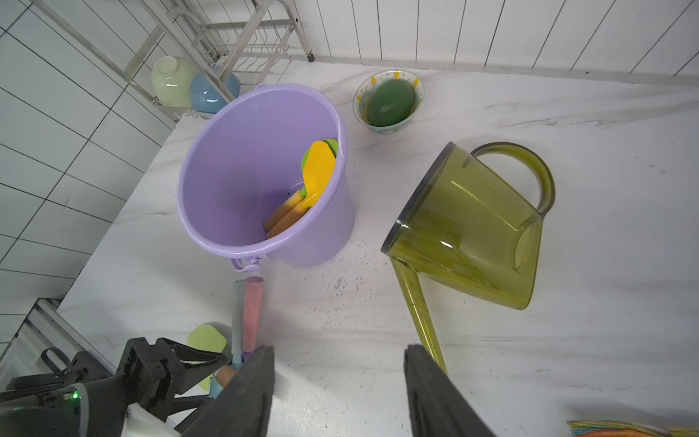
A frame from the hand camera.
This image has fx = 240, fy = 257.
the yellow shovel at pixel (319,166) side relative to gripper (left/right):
left
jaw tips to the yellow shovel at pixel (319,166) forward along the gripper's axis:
24.8 centimeters
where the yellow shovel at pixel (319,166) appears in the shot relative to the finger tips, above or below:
above
